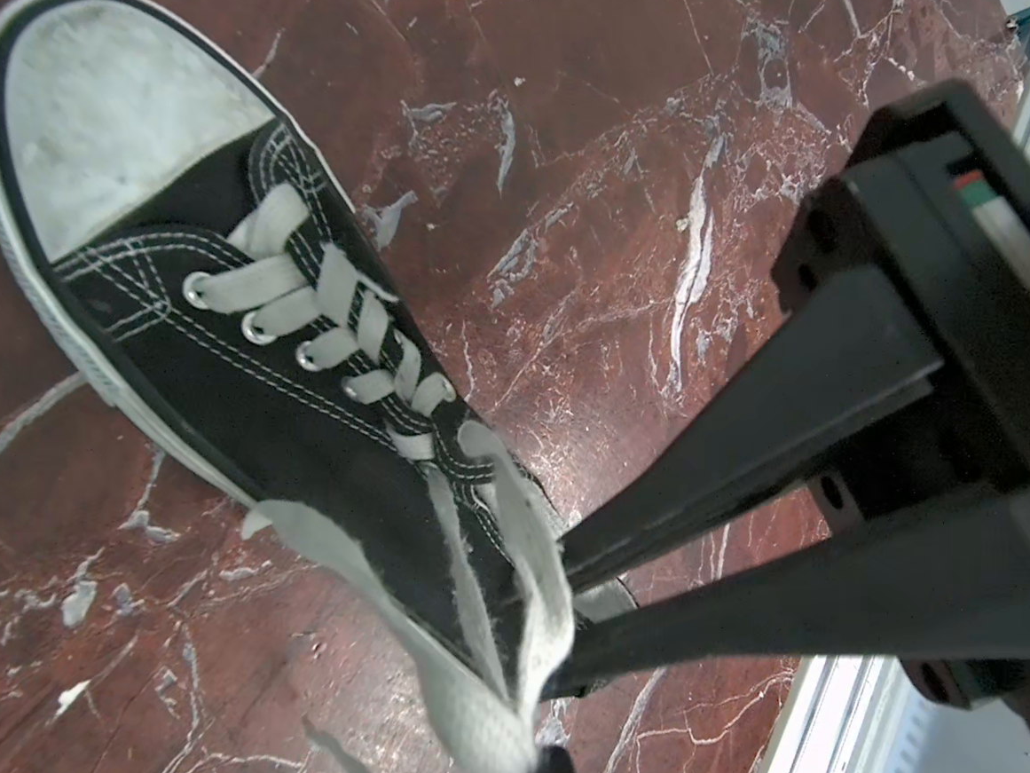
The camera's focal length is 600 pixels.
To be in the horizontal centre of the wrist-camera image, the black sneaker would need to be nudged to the right.
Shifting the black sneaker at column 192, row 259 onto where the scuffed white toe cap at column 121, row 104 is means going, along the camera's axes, 0.5 inches left, 1.4 inches up and 0.4 inches back.
